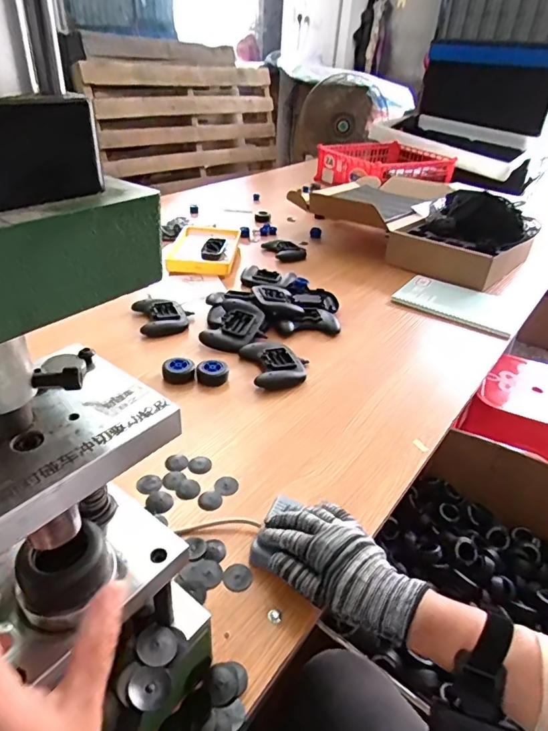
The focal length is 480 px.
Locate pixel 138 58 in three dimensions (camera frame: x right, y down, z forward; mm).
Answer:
(-667, -1506, 2337)

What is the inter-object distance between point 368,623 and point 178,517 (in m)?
0.25

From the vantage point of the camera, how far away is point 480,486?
1157 mm

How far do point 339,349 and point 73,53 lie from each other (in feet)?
7.14

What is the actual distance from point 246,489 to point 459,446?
2.382 ft

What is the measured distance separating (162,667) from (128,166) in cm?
265.9

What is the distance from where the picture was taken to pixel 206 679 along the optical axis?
1.342 ft

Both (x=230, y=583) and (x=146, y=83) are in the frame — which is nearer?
(x=230, y=583)

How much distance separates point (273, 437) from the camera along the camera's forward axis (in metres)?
0.71

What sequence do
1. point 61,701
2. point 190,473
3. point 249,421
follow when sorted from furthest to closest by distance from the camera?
1. point 249,421
2. point 190,473
3. point 61,701

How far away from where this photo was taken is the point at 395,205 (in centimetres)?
161.7

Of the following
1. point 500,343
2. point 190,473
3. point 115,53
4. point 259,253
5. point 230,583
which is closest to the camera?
point 230,583

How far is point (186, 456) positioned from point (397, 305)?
72.2 centimetres

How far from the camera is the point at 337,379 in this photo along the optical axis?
0.86 metres

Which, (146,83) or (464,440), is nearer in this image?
(464,440)

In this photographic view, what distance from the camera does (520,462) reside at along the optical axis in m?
1.07

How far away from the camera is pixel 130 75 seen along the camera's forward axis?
2.36 m

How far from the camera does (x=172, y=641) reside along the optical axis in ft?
1.20

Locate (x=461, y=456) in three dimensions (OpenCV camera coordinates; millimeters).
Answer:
(458, 221, 1163)

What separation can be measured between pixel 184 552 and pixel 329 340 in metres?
0.71

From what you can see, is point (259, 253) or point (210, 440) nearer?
point (210, 440)

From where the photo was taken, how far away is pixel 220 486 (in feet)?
1.99

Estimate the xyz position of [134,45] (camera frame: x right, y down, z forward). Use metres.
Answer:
(-0.672, -1.543, 2.299)
